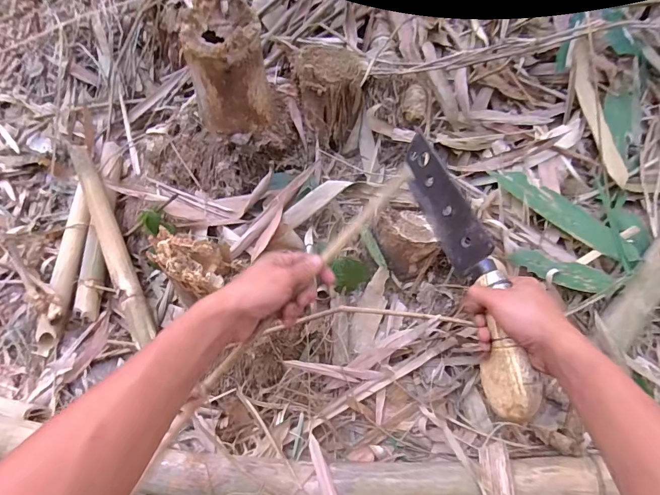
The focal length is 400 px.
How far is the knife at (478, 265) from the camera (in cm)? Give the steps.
Edges: (421, 132), (528, 421)
Physical size across the line of sight ~ 38.3 cm
Size in pixels = sqrt((528 - 421)**2 + (421 - 132)**2) = 308 px
Distance from the camera = focal length * physical size / size in pixels = 400 * 38.3 / 308 = 49.7 cm
